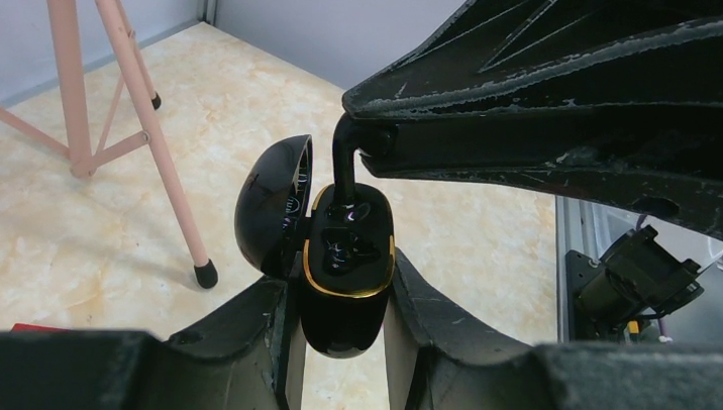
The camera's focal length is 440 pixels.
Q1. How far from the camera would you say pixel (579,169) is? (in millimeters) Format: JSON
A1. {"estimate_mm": 111}

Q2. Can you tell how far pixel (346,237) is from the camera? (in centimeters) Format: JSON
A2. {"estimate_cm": 11.3}

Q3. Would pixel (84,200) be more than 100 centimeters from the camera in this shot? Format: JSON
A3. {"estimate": false}

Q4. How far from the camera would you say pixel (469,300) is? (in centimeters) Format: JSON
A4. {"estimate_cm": 52.6}

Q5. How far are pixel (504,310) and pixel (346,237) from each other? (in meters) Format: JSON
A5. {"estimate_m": 0.468}

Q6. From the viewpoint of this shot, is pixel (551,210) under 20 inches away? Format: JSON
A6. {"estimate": false}

